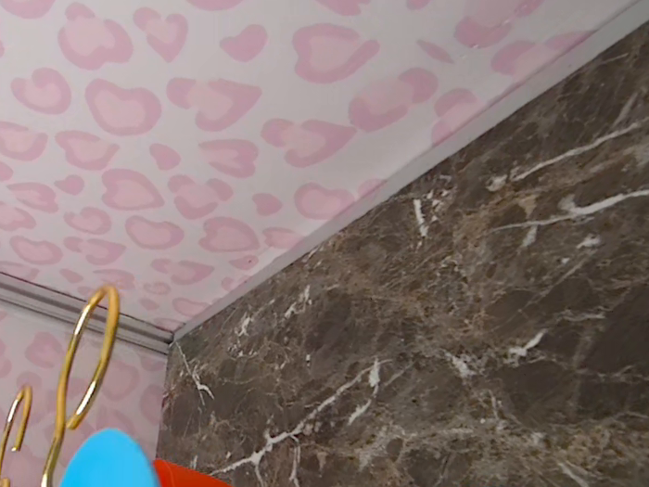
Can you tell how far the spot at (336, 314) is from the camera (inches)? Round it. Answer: 24 in.
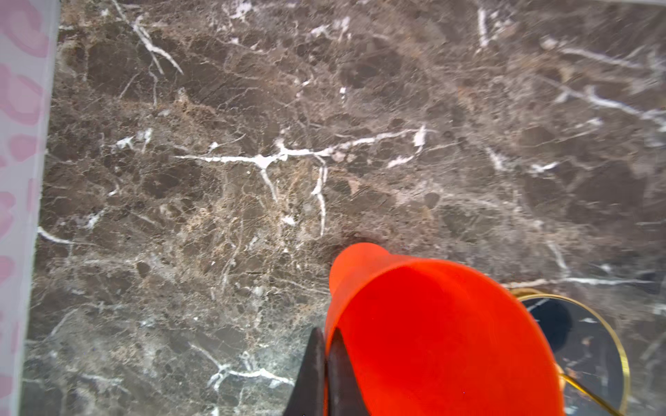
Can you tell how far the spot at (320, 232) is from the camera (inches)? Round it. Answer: 10 in.
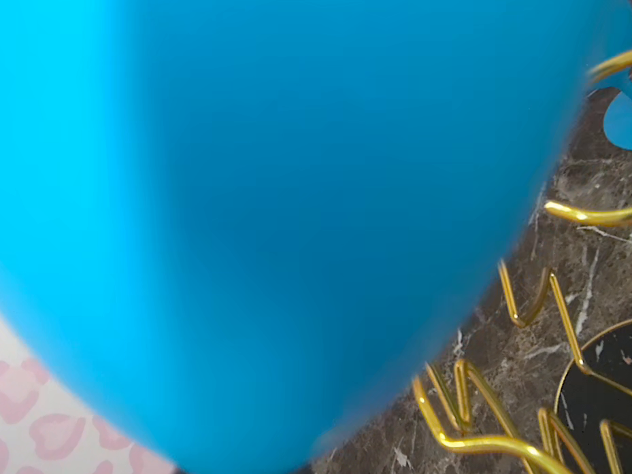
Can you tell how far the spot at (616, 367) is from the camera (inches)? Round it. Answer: 16 in.
